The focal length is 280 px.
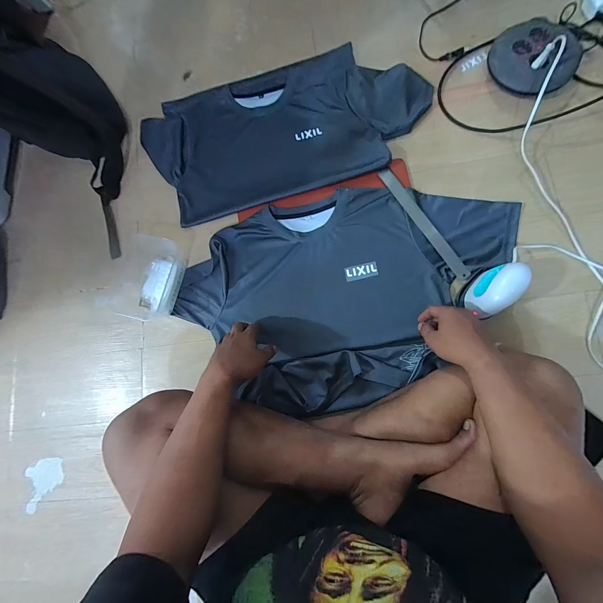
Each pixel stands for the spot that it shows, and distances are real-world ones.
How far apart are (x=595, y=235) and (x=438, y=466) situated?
56.5 cm

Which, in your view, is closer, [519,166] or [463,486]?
[463,486]

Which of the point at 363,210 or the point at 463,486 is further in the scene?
the point at 363,210

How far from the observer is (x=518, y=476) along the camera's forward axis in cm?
33.4

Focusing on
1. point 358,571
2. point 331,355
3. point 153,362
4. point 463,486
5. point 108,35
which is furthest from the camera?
point 108,35

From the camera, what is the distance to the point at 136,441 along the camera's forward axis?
39.2 centimetres

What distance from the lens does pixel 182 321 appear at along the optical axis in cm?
61.7

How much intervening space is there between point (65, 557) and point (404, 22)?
1.500 meters

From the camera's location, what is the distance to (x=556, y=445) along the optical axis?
321mm

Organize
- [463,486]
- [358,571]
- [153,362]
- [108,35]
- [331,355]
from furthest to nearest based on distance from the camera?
[108,35] → [153,362] → [331,355] → [463,486] → [358,571]

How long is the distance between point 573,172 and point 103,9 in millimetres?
1217

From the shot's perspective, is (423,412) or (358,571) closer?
(358,571)

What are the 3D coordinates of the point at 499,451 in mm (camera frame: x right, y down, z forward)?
(250, 189, 357)

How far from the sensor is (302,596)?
27.2 centimetres

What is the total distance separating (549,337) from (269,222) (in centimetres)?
59.4

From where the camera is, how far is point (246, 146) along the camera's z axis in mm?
661

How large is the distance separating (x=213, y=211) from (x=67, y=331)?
449mm

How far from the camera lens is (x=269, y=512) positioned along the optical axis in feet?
1.501

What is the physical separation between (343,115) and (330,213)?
23.8 cm

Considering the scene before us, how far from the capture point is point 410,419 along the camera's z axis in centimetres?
43.8

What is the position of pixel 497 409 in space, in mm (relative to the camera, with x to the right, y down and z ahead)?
(255, 141, 368)

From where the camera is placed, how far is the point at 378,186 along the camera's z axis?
600mm

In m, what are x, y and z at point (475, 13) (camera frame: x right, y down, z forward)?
(0.396, -0.653, 0.641)
